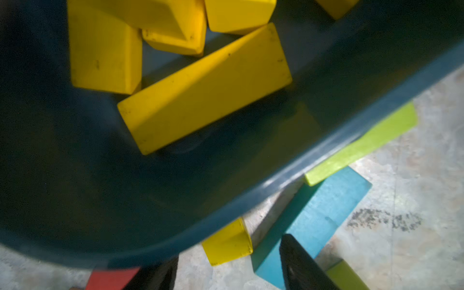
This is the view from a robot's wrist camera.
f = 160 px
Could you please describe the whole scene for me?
A dark bin with several yellow blocks inside fills much of the view. Below and beside it, a blue block, a small yellow block, some yellow-green pieces and part of a red object lie on a pale, marked surface. Two dark gripper fingertips reach in from the bottom edge.
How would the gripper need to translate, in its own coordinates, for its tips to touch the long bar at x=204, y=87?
Left 0.014 meters; up 0.075 meters; forward 0.031 meters.
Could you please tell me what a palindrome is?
A palindrome is a word or phrase that reads the same forwards and backwards.
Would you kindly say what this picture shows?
It shows a close-up of colourful blocks in and around a dark bin, with dark gripper tips at the bottom edge.
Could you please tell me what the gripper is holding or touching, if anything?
Possibly a small yellow block, but it's unclear
